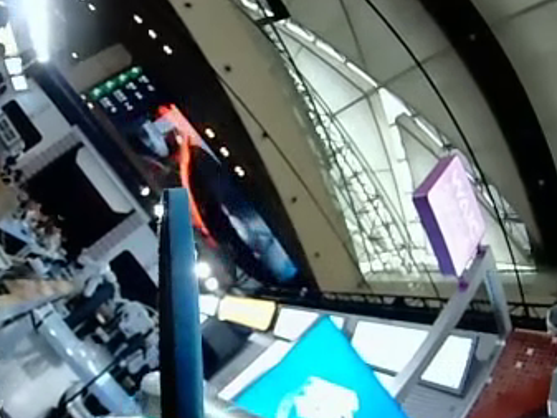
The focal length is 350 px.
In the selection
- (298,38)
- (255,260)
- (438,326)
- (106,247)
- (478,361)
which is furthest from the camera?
(255,260)

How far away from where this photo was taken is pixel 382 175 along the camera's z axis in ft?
19.59

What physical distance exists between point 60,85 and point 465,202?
6.85 meters

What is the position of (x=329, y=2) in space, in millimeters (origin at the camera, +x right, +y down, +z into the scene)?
(949, -3184, 4668)

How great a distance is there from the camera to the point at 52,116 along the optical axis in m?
5.49

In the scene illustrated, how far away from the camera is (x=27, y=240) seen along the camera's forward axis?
3.27 metres

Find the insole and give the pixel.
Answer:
(180,314)

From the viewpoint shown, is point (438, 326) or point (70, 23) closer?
point (438, 326)

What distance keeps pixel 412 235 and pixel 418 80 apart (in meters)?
2.53

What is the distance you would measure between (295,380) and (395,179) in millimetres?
5028

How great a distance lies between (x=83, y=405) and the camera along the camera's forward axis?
7.465 ft

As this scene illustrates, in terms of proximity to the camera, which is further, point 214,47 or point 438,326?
point 214,47

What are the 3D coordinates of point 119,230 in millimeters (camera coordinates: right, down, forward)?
(-2639, 298, 5441)

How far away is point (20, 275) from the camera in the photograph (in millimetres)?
2697

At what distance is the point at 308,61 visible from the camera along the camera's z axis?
5905 millimetres

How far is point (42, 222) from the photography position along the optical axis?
4221 mm

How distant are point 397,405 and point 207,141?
237.79 inches

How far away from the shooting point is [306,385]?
4.194 ft
